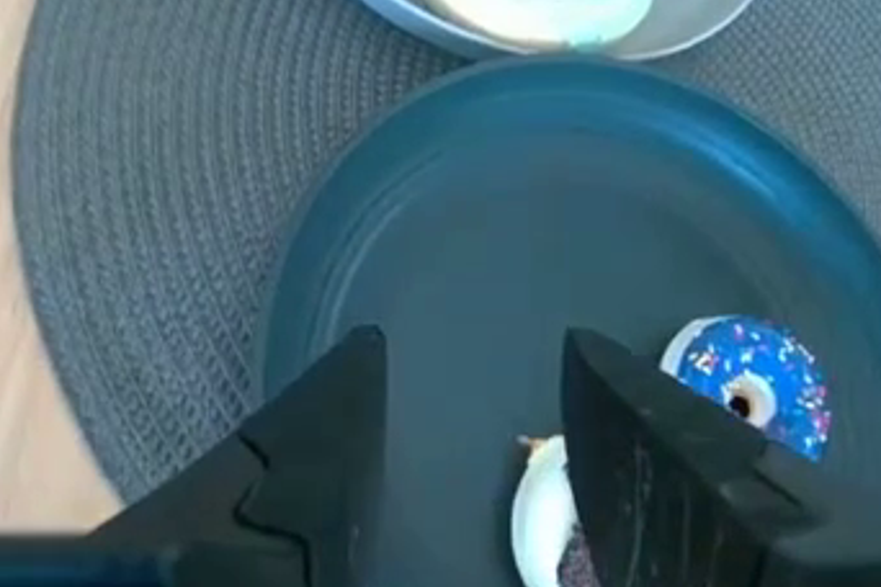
Looking at the image, how far left or right of the fingertips is the chocolate donut at pixel (557,534)? 27 millimetres right
gripper axis vs the dark plate at pixel (431,243): inside 16 millimetres? Answer yes or no. no
Sideways, where's the blue donut at pixel (745,384) compared to the fingertips? 82 millimetres right
up or down in the cam view to aim at the chocolate donut at pixel (557,534) down
